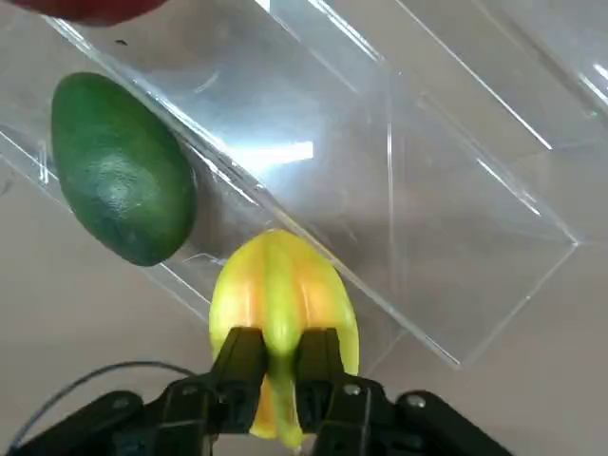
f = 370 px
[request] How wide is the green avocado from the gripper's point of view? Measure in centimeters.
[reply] 5.7cm or so.
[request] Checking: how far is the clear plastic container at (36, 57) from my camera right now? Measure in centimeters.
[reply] That's 22.8cm.
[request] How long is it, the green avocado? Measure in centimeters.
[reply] I make the green avocado about 8.6cm.
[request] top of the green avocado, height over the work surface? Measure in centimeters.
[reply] Its top is 8.5cm up.
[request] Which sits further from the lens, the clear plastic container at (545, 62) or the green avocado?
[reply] My answer is the clear plastic container.
